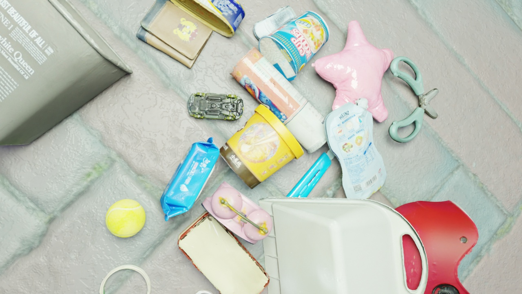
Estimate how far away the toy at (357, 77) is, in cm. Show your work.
Edges: (352, 20), (381, 122)
True size across the view ≈ 20.3 cm
Apparent size = sqrt((381 - 352)^2 + (122 - 20)^2) = 106 px
Focal length ≈ 370 px
Distance from the camera = focal length * true size / apparent size = 370 * 20.3 / 106 = 70.9 cm
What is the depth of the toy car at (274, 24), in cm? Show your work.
Edges: (253, 34), (293, 10)
True size across the view ≈ 8.9 cm
Apparent size = sqrt((293 - 253)^2 + (34 - 10)^2) = 47 px
Distance from the camera = focal length * true size / apparent size = 370 * 8.9 / 47 = 70.1 cm
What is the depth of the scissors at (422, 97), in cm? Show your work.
Edges: (405, 56), (405, 142)
True size across the view ≈ 17.1 cm
Apparent size = 142 - 56 = 86 px
Distance from the camera = focal length * true size / apparent size = 370 * 17.1 / 86 = 73.6 cm
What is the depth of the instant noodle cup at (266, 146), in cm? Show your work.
Edges: (236, 174), (285, 125)
True size across the view ≈ 12.4 cm
Apparent size = sqrt((285 - 236)^2 + (174 - 125)^2) = 69 px
Distance from the camera = focal length * true size / apparent size = 370 * 12.4 / 69 = 66.5 cm
